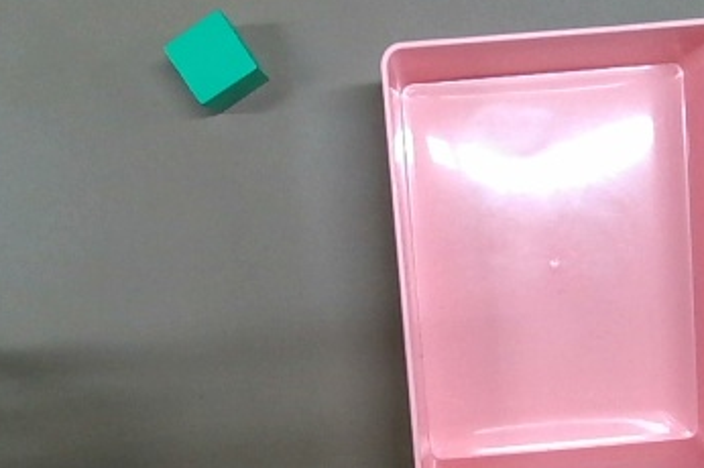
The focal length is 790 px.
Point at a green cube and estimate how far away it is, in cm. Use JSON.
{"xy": [210, 55], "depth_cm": 55.2}
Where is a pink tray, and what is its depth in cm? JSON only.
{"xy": [572, 180], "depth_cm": 61.1}
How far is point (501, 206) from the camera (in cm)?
61.4
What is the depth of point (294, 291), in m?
0.623
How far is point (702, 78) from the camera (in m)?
0.570
